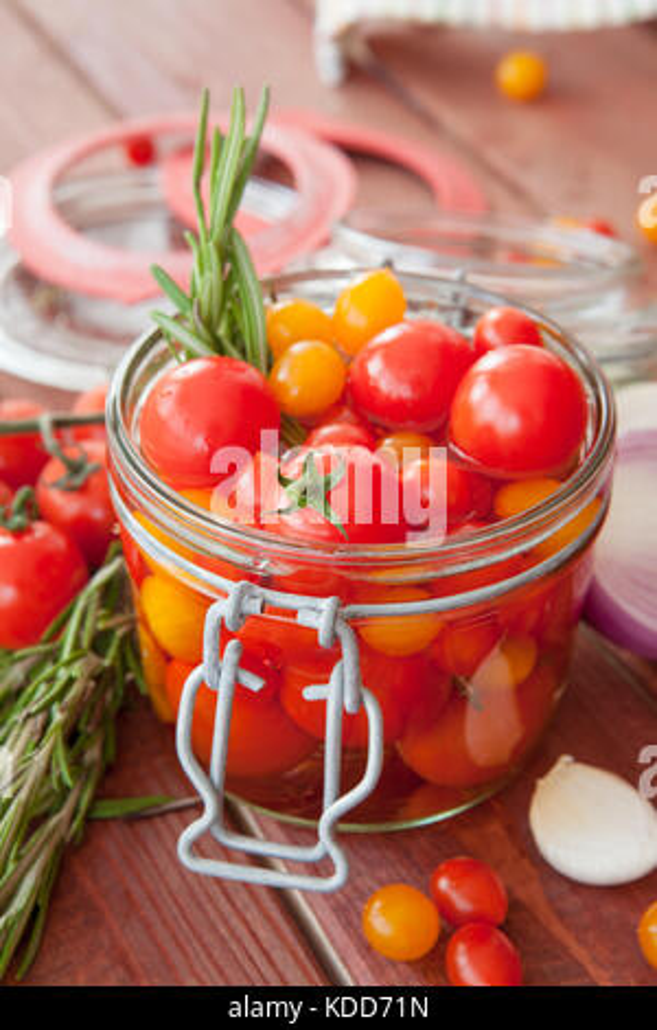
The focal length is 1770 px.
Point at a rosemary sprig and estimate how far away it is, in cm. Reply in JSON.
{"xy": [220, 250], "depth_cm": 37.9}
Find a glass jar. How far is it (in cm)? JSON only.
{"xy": [393, 599], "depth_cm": 35.1}
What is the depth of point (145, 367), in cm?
39.3
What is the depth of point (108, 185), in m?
0.58
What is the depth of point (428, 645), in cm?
36.1
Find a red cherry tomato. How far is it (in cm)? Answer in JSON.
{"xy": [377, 680], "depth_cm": 36.2}
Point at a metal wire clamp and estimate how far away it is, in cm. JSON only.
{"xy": [215, 779], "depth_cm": 35.2}
